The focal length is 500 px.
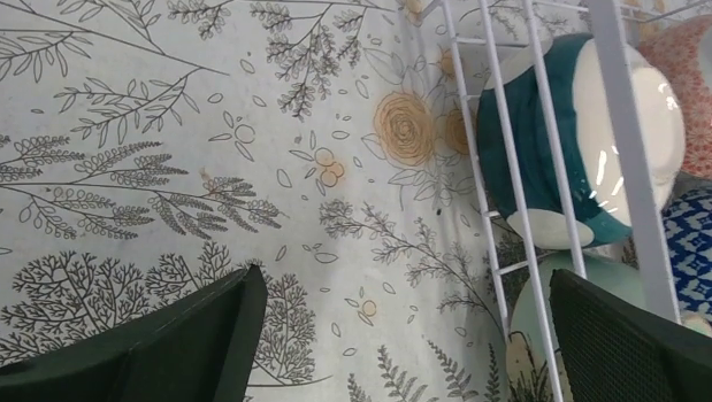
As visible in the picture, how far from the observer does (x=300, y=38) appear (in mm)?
230

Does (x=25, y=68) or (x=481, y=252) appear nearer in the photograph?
(x=25, y=68)

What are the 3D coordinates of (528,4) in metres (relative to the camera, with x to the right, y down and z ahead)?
(0.070, -0.080, 0.195)

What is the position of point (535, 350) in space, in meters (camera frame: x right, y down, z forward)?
(0.084, 0.070, 0.222)

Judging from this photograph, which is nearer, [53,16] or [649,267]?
[649,267]

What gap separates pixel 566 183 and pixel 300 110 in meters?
0.12

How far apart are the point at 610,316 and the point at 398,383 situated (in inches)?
5.94

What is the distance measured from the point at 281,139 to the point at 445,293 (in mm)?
113

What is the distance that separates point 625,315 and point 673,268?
0.845 feet

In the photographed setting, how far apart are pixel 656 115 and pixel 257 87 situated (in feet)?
0.60

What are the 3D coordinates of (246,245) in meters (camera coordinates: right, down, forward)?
(-0.043, 0.018, 0.203)

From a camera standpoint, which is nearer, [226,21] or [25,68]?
[25,68]

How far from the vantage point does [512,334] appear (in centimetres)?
23.4

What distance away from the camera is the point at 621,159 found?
0.527 ft

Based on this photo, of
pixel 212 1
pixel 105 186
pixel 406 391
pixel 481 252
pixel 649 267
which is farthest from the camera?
pixel 481 252

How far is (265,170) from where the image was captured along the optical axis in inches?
8.36

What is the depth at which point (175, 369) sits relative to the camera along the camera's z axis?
0.10 metres

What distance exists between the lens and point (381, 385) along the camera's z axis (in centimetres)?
22.6

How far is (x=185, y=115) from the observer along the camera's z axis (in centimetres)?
19.9

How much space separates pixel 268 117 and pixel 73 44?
0.07 metres

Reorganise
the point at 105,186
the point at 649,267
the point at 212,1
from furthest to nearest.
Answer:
the point at 212,1 > the point at 105,186 > the point at 649,267

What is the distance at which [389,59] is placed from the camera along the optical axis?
25.5 cm

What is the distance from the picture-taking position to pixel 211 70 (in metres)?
0.21
